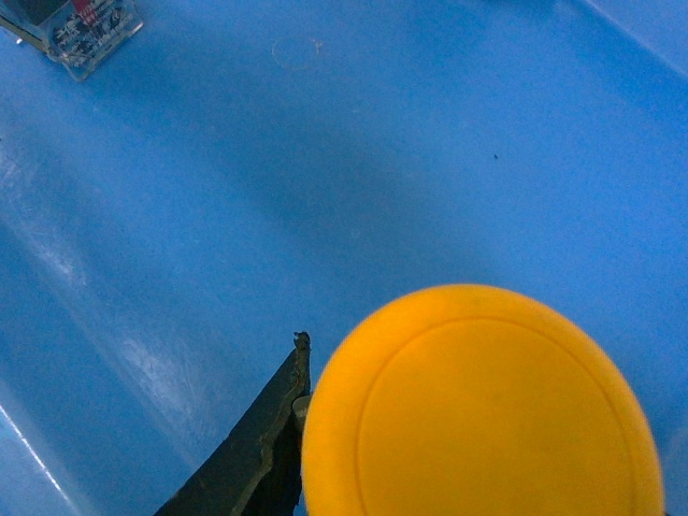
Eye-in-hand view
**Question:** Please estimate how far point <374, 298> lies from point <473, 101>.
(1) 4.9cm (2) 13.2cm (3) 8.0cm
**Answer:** 3

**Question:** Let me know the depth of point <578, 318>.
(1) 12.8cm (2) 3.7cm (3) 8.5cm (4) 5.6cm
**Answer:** 1

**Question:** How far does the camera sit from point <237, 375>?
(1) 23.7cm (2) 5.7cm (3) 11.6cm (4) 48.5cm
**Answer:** 3

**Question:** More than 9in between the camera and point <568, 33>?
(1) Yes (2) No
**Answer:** 2

